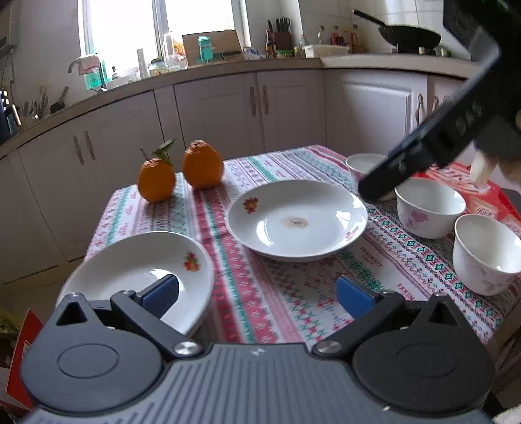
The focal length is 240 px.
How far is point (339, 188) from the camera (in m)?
0.341
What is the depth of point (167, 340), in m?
0.061
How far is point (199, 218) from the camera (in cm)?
36.9
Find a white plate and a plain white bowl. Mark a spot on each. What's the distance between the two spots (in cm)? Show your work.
White plate: pixel (290, 219), depth: about 33.9 cm
Plain white bowl: pixel (438, 201), depth: about 28.7 cm
Difference in the image plane: about 22.5 cm
Depth difference = 33.9 - 28.7 = 5.2 cm
Straight-line distance = sqrt(difference in the image plane^2 + depth difference^2) = sqrt(22.5^2 + 5.2^2) = 23.1 cm
